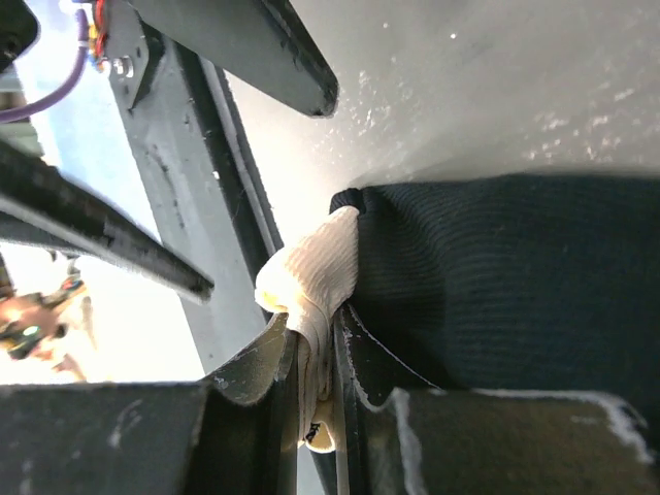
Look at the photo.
Question: Depth of the black soft cloth briefs at [495, 268] from the viewer? I need it in millimetres.
Answer: 96

Question: Along the viewing direction, how far away is the spot at [600, 139]? I need it in millimetres.
Answer: 82

Question: Depth of the spot at [111, 237] from the viewer? I need it in millimetres.
Answer: 71

Question: In this picture, how far from the camera is the spot at [77, 206]? I need it in millimetres.
Answer: 67

Question: Can you measure the black soft cloth briefs at [495, 268] to the spot at [627, 125]? I need it in millimetres.
Answer: 39

Question: How far away from the viewer does the spot at [236, 94] sit? I need it in millimetres.
Answer: 184

